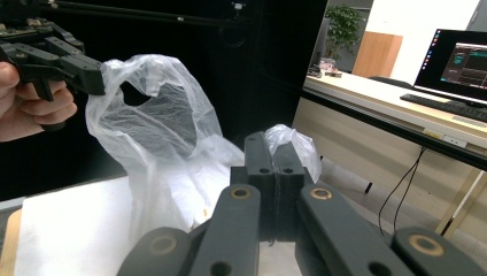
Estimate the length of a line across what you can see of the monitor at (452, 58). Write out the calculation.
Physical size ≈ 37.7 cm
Edges: (449, 98), (455, 30)
Apparent size = √((455 − 449)² + (98 − 30)²) = 68 px
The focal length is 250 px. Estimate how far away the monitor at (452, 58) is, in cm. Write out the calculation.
Depth = focal length × physical size / apparent size = 250 × 37.7 / 68 = 138.6 cm
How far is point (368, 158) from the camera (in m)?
1.504
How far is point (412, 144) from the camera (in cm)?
130.1
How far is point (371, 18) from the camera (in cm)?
381.8
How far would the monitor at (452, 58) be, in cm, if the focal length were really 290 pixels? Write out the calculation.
Depth = focal length × physical size / apparent size = 290 × 37.7 / 68 = 160.8 cm
